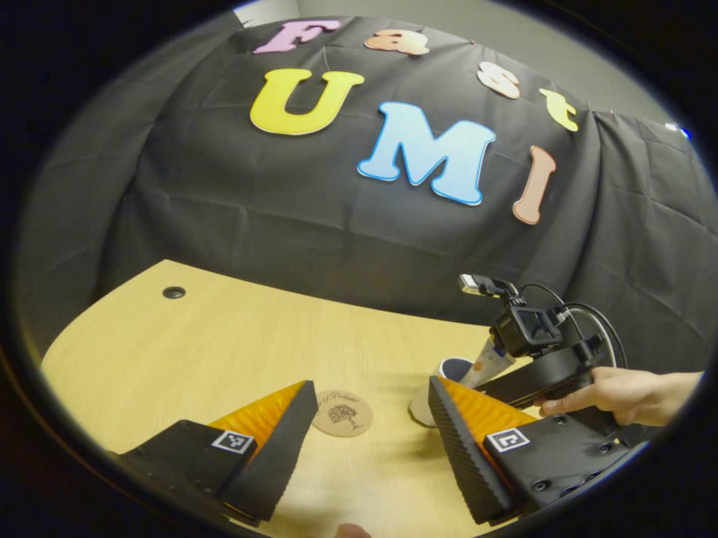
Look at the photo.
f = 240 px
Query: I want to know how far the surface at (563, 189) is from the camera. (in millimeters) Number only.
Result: 701
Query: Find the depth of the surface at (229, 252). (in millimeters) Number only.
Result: 741
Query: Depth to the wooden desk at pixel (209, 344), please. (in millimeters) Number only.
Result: 338
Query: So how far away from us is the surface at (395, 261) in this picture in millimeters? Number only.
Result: 799
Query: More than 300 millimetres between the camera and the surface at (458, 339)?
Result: yes
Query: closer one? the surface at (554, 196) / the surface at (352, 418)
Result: surface at (352, 418)
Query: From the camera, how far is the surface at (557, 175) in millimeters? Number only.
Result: 681
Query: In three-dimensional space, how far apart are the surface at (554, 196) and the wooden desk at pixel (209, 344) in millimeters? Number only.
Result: 1248
